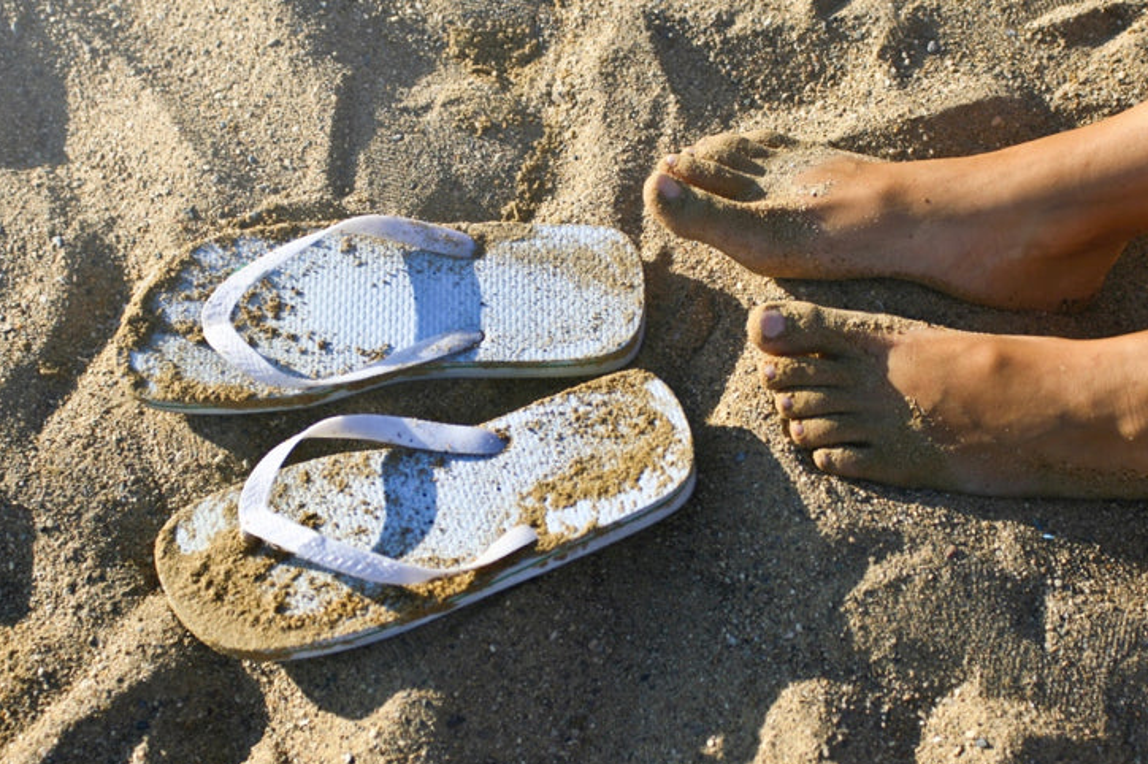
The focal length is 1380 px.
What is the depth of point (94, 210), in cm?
76.6
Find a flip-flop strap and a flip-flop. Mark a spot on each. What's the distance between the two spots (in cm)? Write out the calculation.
Flip-flop strap: pixel (346, 552), depth ≈ 64.5 cm
Flip-flop: pixel (422, 517), depth ≈ 67.2 cm
Gap in the image plane ≈ 3.4 cm
Depth gap = 67.2 − 64.5 = 2.7 cm
Total distance = √(gap in the image plane² + depth gap²) = √(3.4² + 2.7²) = 4.3 cm
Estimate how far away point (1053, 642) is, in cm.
63.2
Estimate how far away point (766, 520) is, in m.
0.669
